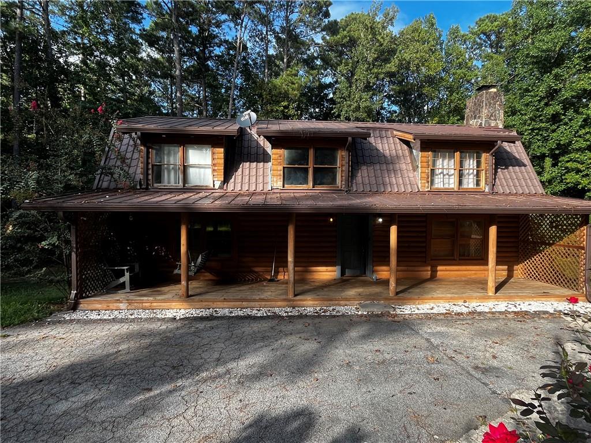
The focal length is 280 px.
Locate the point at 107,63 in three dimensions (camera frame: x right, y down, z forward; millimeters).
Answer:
(-11198, -9380, 16891)

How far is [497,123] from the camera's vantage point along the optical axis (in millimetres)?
10797

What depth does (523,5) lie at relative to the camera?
16719 mm

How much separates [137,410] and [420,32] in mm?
25952

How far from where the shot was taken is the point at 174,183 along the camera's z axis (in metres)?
8.26

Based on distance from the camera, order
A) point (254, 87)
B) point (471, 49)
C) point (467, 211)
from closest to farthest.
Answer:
point (467, 211)
point (254, 87)
point (471, 49)

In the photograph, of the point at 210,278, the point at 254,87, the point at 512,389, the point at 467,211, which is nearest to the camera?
the point at 512,389

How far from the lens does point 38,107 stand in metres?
8.77

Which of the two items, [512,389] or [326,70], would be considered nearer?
[512,389]

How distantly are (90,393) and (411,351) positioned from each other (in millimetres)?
4578

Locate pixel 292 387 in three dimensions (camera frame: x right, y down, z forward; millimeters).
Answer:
(-33, 2139, 3664)

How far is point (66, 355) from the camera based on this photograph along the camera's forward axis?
451 centimetres

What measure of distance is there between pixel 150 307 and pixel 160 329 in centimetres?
123

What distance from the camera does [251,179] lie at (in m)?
8.54

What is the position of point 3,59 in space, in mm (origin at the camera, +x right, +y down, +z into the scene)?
(-13015, -7222, 12680)

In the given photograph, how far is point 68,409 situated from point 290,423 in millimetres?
2557

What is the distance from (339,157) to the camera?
8.56m

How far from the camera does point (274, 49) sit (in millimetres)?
22562

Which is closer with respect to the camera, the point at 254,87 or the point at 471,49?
the point at 254,87

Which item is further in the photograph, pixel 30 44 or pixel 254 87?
pixel 254 87

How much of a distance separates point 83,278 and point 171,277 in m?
2.29

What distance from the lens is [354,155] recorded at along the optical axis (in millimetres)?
9445

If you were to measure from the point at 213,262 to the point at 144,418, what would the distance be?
5704 millimetres
